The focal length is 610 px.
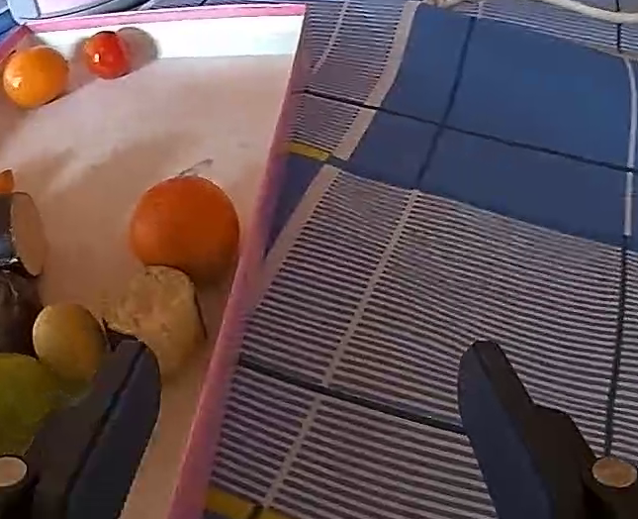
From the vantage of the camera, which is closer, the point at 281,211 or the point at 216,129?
the point at 281,211

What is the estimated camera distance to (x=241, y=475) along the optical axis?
0.174 meters

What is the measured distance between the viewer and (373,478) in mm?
173

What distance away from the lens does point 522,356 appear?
0.201 metres

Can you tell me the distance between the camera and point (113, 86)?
0.319 metres

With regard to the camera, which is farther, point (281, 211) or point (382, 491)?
point (281, 211)

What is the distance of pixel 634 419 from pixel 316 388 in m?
0.107

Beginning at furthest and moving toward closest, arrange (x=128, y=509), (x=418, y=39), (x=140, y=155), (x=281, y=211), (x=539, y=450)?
1. (x=418, y=39)
2. (x=140, y=155)
3. (x=281, y=211)
4. (x=128, y=509)
5. (x=539, y=450)

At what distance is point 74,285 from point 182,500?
0.367 ft

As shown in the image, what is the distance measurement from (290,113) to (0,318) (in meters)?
0.150

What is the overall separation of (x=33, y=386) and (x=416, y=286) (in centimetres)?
13.7

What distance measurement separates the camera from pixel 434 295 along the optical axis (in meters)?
0.220

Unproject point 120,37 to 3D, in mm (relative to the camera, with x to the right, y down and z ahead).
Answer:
(-114, -125, 316)

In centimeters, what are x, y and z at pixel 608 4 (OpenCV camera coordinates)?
(19.8, -16.6, 35.0)

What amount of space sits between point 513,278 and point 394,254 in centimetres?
4.7

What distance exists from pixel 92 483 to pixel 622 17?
1.284 ft

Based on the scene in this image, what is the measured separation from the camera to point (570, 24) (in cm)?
34.2

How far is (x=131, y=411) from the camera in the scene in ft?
0.325

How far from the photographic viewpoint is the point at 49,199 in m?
0.257

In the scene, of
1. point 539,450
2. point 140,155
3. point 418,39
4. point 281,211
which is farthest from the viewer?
point 418,39

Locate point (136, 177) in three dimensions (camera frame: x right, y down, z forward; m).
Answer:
(-0.083, -0.036, 0.264)

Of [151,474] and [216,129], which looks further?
[216,129]

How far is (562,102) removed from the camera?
11.54 inches
